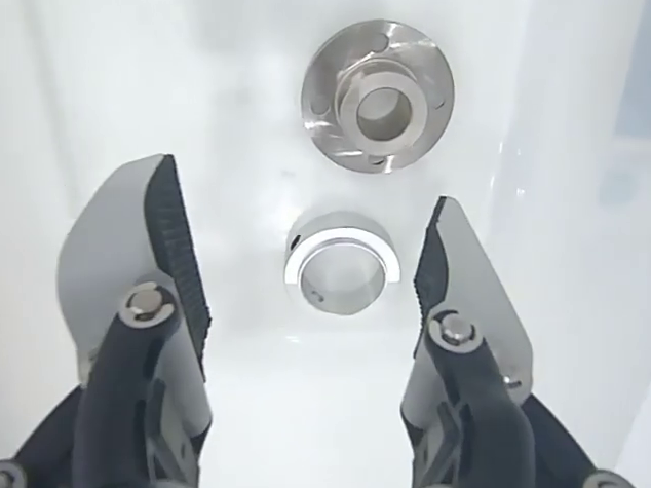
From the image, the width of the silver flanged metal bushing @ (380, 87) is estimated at 0.055 m.
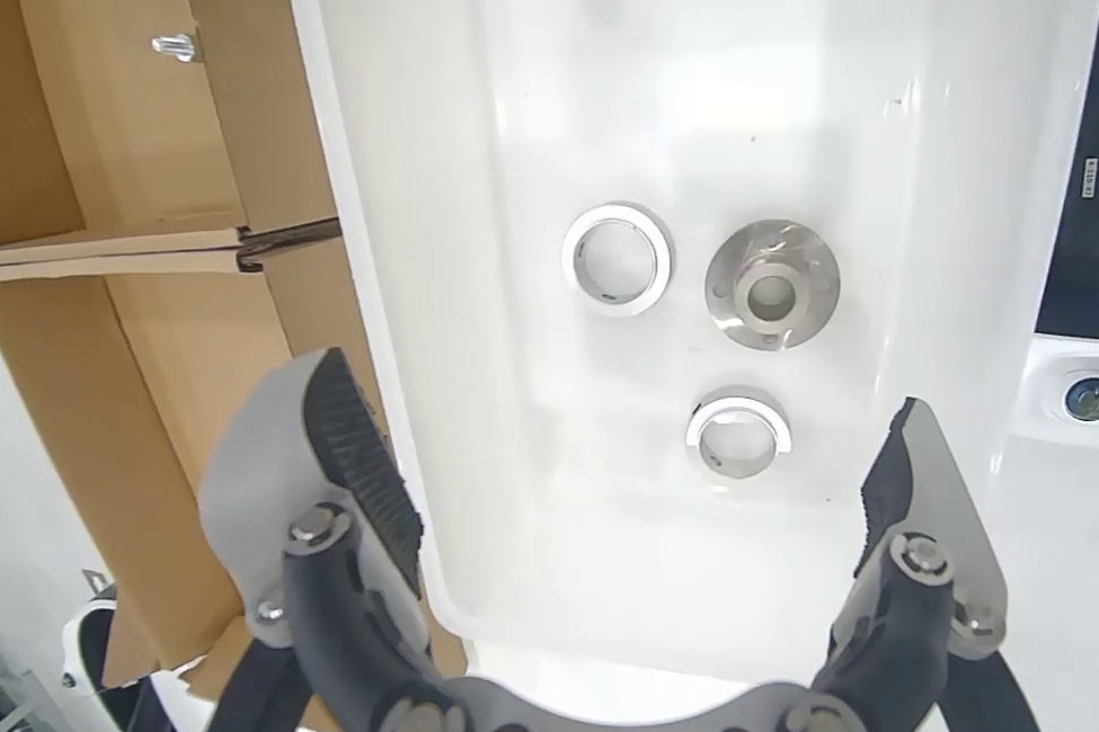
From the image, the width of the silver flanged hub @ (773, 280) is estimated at 0.055 m.
